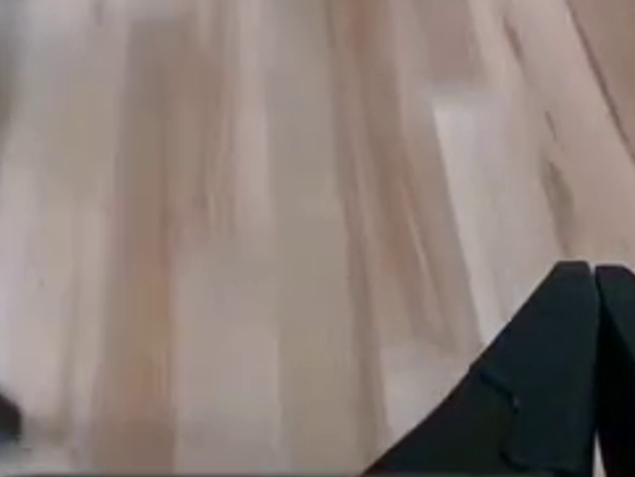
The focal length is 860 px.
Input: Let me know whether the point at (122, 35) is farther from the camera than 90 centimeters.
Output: No
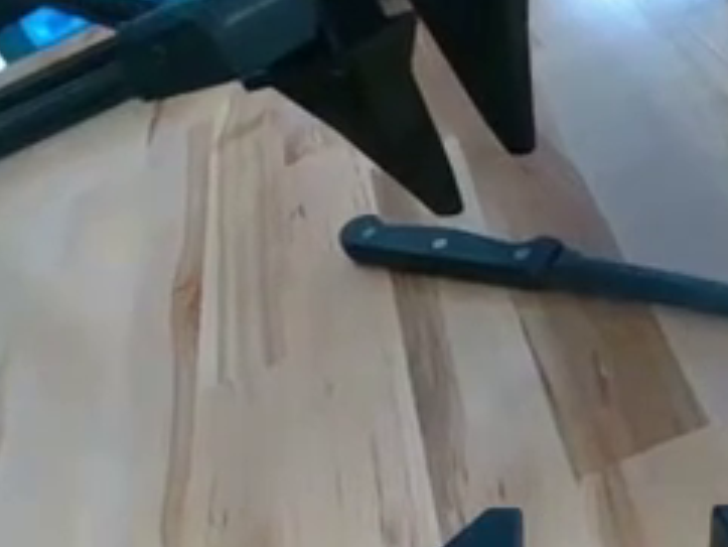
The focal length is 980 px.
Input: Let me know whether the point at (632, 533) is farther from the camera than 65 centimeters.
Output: No
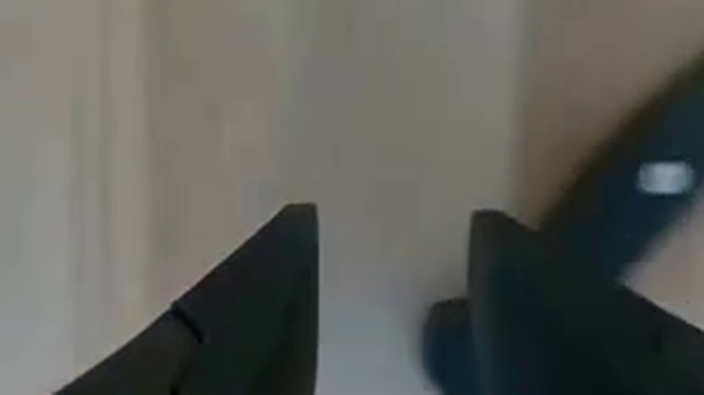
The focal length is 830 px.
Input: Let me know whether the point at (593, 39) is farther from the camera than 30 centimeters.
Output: No
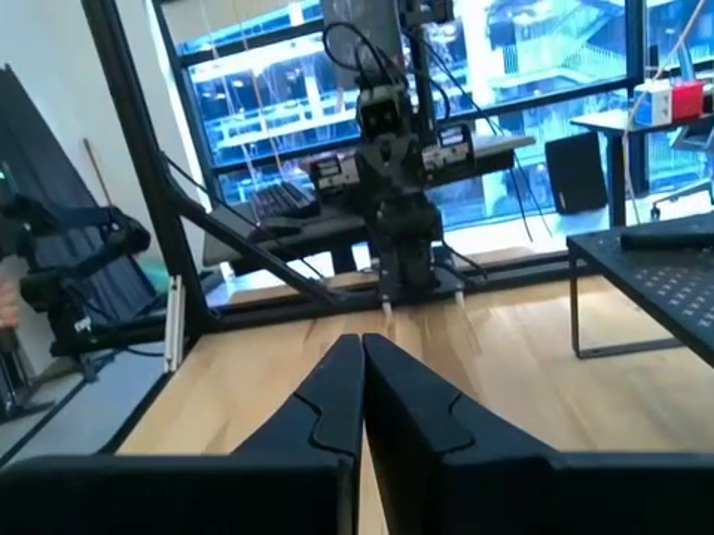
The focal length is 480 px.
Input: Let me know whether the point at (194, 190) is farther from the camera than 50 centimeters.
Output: Yes
